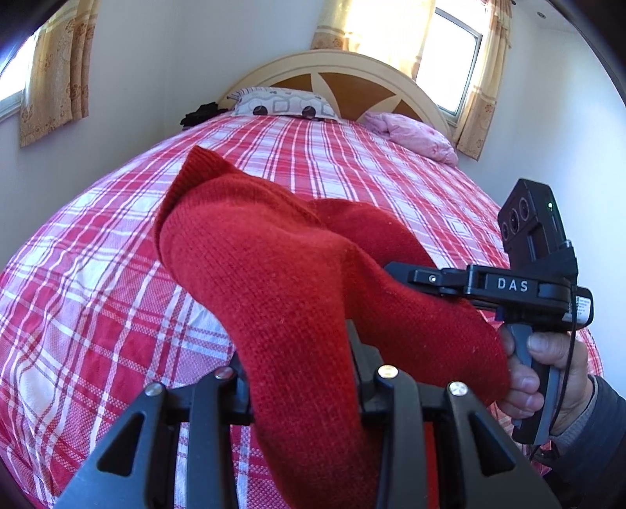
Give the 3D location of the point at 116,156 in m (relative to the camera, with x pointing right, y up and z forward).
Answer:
(-1.144, 0.672, 0.988)

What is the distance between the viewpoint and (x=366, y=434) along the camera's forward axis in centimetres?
6.1

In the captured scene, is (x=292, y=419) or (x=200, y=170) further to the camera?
(x=200, y=170)

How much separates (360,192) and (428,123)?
1.540 m

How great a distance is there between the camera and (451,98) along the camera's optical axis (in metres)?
1.320

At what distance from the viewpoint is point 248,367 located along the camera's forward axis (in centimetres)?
7.2

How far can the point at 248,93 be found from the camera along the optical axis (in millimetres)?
1026

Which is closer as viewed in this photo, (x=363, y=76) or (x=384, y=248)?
(x=384, y=248)

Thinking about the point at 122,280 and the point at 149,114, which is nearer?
the point at 122,280

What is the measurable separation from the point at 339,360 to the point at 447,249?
42.2 cm

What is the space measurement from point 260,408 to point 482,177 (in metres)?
2.404

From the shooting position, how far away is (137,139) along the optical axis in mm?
1148

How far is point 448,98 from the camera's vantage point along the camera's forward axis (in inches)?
52.23

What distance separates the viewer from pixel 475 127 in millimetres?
1296

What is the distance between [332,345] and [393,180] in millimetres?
663

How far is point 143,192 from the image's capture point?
334mm

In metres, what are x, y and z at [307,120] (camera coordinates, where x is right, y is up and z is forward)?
(0.010, 0.789, 1.118)

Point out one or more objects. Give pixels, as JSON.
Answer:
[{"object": "bed", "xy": [98, 313]}]
